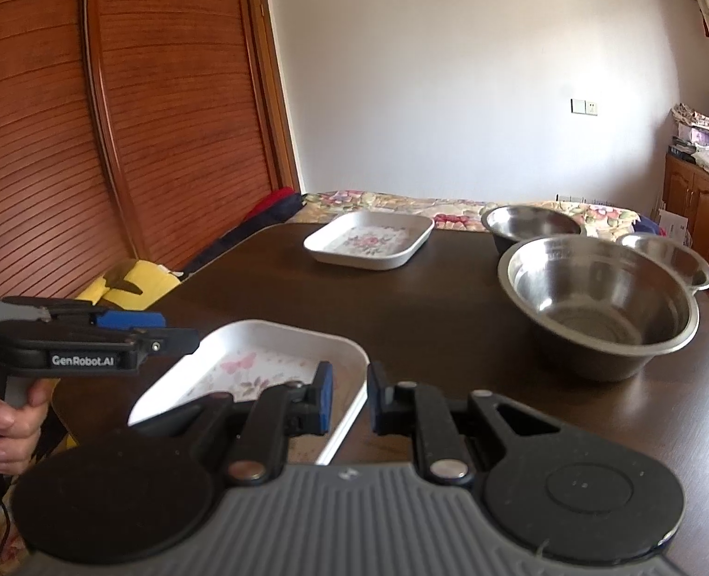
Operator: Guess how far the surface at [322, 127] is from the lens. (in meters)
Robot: 2.086 meters
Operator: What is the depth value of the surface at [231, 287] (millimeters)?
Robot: 383 millimeters
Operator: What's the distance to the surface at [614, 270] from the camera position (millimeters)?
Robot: 246 millimeters
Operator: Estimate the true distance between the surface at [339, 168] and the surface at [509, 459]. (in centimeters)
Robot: 231.2 centimeters
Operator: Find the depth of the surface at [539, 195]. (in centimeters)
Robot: 178.2 centimeters
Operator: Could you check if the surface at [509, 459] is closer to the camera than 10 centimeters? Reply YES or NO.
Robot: YES
